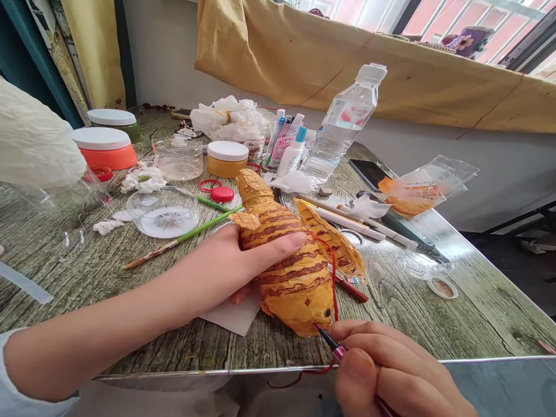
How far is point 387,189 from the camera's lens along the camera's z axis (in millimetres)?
333

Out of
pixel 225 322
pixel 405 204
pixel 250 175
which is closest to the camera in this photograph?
pixel 225 322

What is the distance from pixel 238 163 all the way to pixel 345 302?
0.284m

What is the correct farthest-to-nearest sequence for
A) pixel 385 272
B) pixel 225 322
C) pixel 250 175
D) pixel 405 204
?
1. pixel 405 204
2. pixel 385 272
3. pixel 250 175
4. pixel 225 322

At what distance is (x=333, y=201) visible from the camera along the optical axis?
345mm

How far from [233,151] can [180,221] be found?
166 mm

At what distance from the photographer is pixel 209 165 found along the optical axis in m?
0.320

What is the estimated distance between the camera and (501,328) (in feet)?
0.724

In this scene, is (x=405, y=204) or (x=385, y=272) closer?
(x=385, y=272)

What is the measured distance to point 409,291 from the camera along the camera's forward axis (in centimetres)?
23.0

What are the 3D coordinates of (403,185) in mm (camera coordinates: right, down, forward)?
(197, -49, 322)

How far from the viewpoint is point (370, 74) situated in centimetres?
23.8

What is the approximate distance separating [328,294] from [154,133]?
1.604ft

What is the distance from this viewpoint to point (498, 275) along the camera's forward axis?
28.9 centimetres

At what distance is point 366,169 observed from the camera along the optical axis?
0.476 metres

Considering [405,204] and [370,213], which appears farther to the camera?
[405,204]

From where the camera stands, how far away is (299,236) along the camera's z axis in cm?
15.3

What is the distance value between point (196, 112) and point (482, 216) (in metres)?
1.705

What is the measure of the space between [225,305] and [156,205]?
0.573 ft

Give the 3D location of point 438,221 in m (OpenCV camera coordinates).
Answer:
(0.290, 0.031, 0.374)

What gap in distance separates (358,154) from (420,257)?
0.421 metres

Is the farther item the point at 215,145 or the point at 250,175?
the point at 215,145

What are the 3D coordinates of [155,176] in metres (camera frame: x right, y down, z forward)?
(-0.158, -0.055, 0.253)
